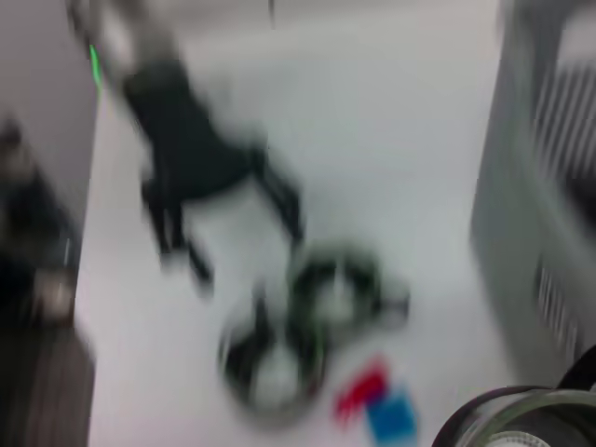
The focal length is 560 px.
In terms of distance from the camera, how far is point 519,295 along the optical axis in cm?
40.1

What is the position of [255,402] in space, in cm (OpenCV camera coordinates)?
(-3.5, 12.8, 40.8)

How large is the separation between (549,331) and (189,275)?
0.930 ft

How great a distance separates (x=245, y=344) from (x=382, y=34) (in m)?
0.39

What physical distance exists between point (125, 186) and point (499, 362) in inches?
14.63

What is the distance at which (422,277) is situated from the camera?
0.46 metres

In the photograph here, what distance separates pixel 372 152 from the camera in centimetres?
54.4

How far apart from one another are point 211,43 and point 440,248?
37.0 centimetres

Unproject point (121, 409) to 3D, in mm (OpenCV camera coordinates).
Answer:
(-135, 136, 420)

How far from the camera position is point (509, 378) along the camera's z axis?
0.41 meters

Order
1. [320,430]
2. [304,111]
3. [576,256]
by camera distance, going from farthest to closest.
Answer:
[304,111]
[320,430]
[576,256]

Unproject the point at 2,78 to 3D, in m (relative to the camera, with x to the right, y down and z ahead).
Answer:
(-0.435, -0.212, 0.821)

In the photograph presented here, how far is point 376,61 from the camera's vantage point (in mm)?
614

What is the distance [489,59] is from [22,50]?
622 millimetres

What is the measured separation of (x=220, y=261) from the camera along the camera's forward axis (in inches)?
19.30

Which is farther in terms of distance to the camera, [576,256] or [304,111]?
[304,111]

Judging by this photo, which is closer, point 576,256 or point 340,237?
point 576,256

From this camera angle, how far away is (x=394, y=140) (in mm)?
549

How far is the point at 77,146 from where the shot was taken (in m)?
0.92

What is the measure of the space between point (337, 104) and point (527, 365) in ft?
1.03

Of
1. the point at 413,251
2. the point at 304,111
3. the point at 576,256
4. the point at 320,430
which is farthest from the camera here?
the point at 304,111

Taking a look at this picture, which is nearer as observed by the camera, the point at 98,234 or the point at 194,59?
the point at 98,234

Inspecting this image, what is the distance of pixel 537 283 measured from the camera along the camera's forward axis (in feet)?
1.20
